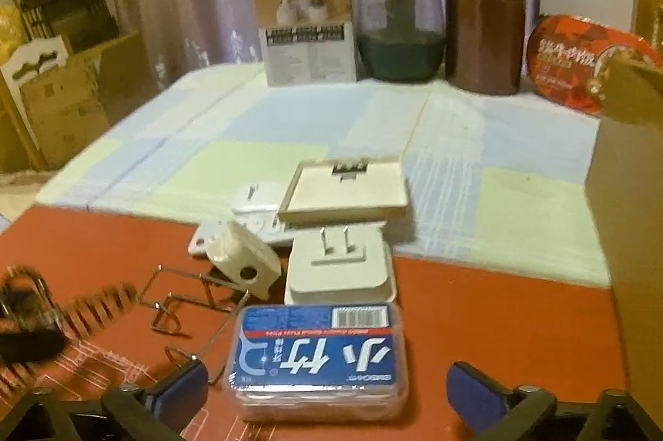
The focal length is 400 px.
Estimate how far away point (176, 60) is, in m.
1.511
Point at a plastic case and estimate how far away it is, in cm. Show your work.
Pixel: (297, 362)
Opposite edges: (228, 365), (405, 361)
Apparent size = √((405 − 228)² + (365 − 361)²) = 177 px
Actual size ≈ 8.2 cm
Depth = focal length × actual size ÷ apparent size = 400 × 8.2 ÷ 177 = 18.5 cm
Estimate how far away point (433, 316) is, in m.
0.225
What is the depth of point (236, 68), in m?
0.633
